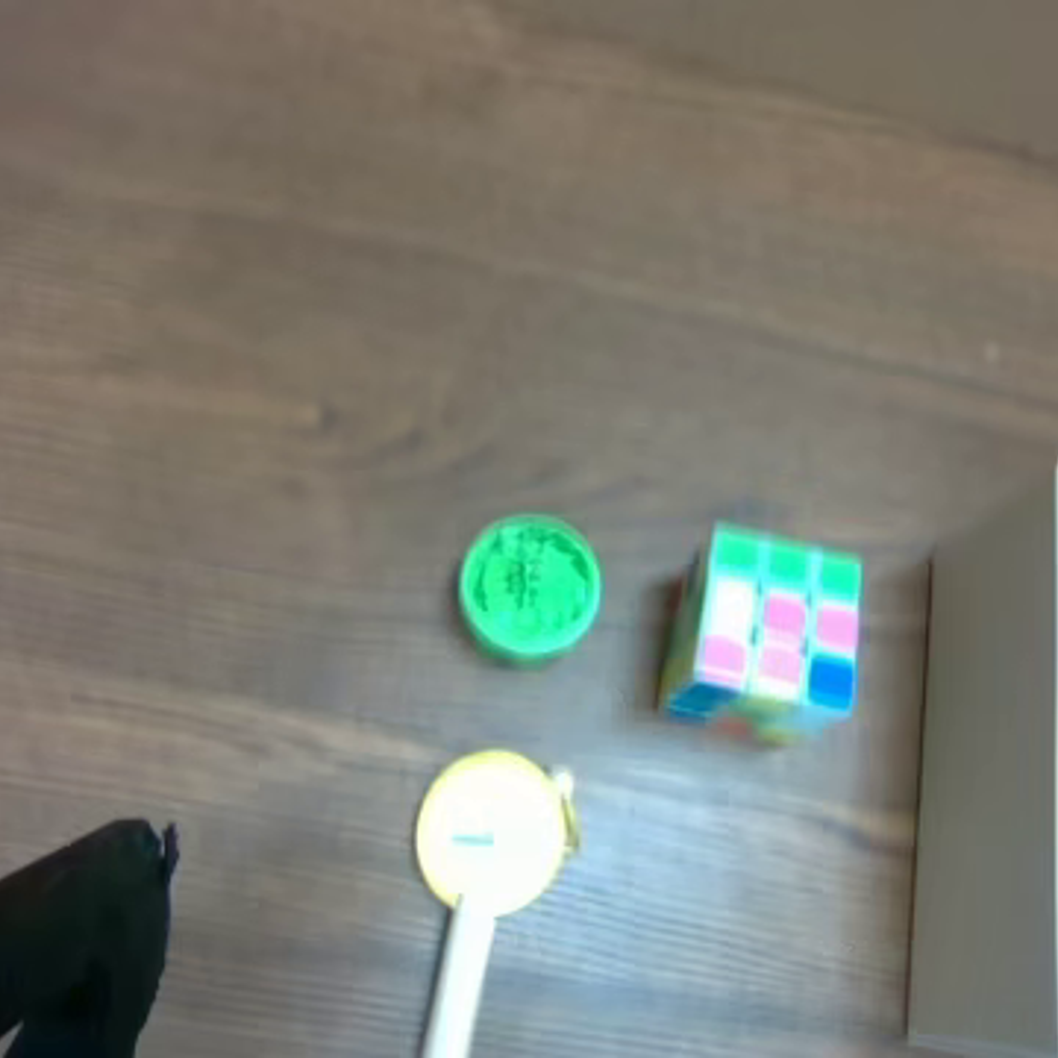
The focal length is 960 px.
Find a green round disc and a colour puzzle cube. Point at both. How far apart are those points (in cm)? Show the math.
Green round disc: pixel (527, 574), depth ≈ 35.0 cm
Colour puzzle cube: pixel (762, 648), depth ≈ 32.2 cm
Offset across the image ≈ 8.6 cm
Depth offset = 35.0 - 32.2 = 2.8 cm
Straight-line distance = √(offset across the image² + depth offset²) = √(8.6² + 2.8²) = 9.0 cm
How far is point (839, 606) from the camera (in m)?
0.334
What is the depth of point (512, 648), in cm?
33.9
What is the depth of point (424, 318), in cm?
41.0
